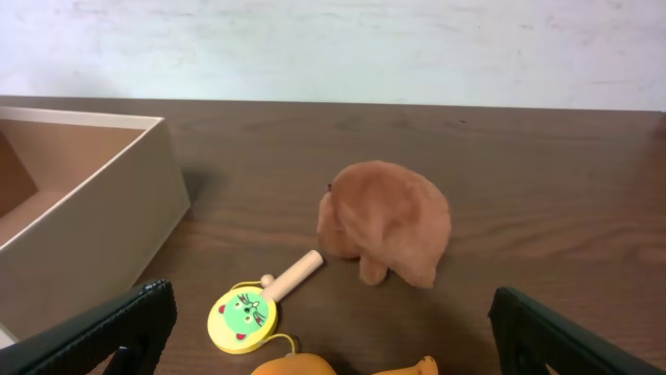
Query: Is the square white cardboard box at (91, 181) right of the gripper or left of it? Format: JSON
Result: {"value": "left"}
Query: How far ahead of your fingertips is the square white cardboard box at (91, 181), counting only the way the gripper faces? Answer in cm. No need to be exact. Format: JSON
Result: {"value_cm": 13}
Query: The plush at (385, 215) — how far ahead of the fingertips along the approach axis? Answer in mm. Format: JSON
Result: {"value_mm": 143}
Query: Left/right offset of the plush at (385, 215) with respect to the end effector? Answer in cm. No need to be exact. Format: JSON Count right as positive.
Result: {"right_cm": 4}
